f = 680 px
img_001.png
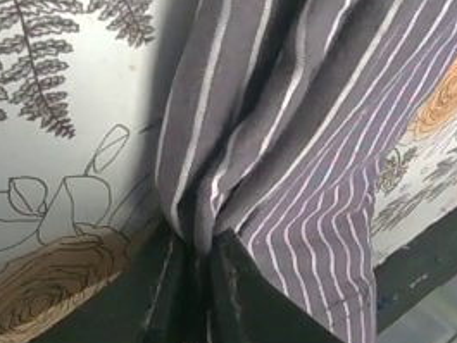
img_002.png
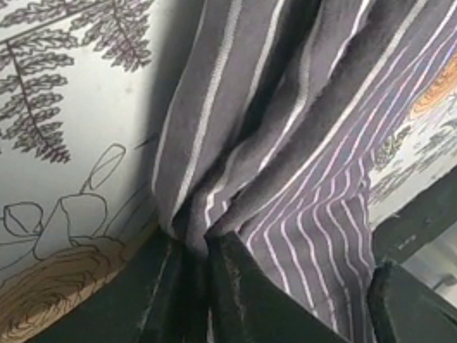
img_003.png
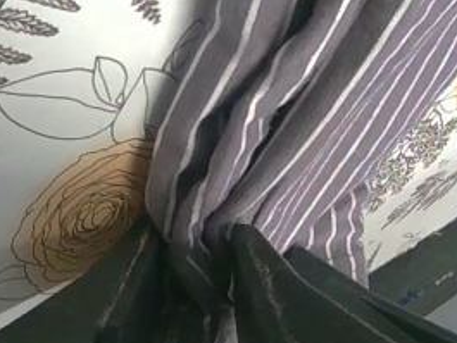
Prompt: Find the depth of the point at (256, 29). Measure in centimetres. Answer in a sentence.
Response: It's 11.2 cm away.

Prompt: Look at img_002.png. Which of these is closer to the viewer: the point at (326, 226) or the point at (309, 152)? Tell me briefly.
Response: The point at (309, 152).

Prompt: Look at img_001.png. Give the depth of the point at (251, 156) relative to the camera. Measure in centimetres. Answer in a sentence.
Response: It's about 12.2 cm away.

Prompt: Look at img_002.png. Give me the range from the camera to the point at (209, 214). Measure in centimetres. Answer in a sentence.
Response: The point at (209, 214) sits about 12.7 cm away.

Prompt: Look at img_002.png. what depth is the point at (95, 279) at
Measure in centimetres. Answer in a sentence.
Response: It's roughly 14.2 cm from the lens.

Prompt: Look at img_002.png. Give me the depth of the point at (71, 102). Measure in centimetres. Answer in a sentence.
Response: Its depth is about 9.5 cm.

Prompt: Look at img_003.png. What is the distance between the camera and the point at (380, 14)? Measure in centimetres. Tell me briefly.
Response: Close to 12.1 cm.

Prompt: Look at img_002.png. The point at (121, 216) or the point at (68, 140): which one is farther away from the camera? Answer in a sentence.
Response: I think the point at (121, 216).

